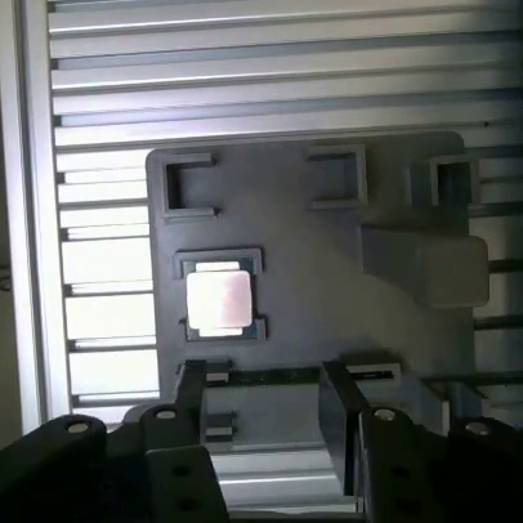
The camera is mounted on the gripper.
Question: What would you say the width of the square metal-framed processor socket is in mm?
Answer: 42 mm

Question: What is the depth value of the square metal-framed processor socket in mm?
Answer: 330 mm

